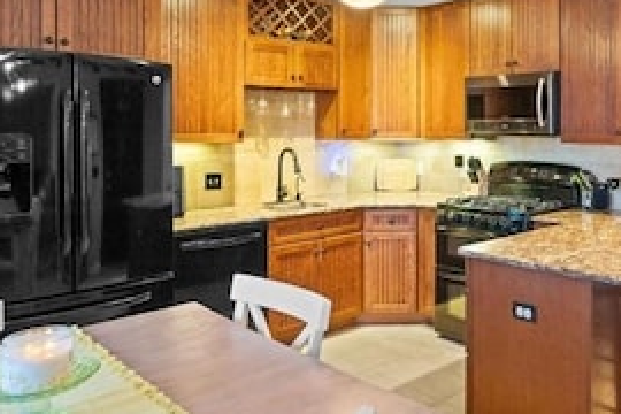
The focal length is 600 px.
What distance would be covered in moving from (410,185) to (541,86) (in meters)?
1.59

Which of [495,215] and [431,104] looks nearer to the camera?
[495,215]

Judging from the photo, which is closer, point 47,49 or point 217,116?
point 47,49

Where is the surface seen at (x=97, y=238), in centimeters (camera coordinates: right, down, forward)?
(-93, 12, 314)

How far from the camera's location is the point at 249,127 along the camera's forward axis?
450 cm

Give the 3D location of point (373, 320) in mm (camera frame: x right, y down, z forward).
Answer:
(495, 800, 4476)

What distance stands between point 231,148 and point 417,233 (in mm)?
1435

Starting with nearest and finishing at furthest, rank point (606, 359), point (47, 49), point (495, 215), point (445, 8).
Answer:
1. point (606, 359)
2. point (47, 49)
3. point (495, 215)
4. point (445, 8)

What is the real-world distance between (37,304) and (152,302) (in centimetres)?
52

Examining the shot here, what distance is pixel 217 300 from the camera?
3828mm

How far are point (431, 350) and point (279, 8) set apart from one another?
2533mm

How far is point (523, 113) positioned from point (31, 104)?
2.75 m

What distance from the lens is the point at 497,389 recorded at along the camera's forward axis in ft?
8.54

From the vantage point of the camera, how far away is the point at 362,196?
486 cm

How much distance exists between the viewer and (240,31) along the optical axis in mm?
4052

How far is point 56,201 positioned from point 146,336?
4.21 ft

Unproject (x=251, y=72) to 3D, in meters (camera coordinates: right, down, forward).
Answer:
(-0.35, -0.91, 4.15)

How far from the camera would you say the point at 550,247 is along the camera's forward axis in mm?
2550

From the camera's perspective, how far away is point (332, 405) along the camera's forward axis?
139 cm

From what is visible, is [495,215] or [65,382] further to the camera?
[495,215]

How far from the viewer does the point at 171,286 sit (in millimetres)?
3430

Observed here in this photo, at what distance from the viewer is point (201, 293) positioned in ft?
12.4

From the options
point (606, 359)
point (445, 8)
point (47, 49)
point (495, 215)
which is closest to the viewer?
point (606, 359)
